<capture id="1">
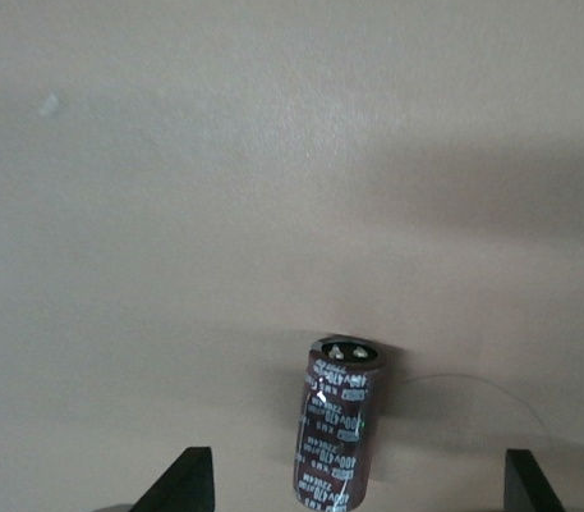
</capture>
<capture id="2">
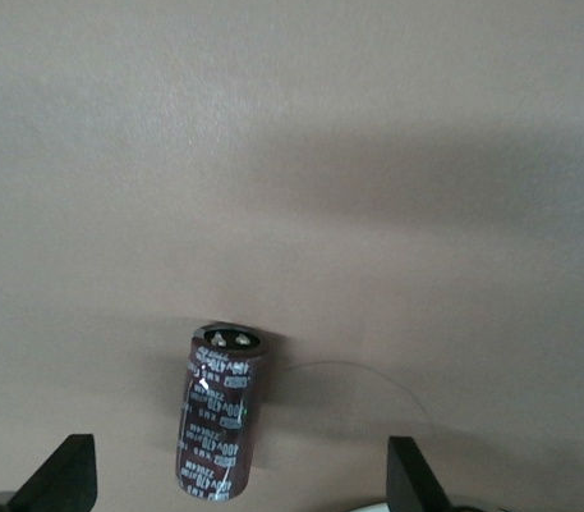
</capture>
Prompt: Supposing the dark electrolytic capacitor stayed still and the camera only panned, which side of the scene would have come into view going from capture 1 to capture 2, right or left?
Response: Right.

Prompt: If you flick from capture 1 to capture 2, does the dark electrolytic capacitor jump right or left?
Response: Left.

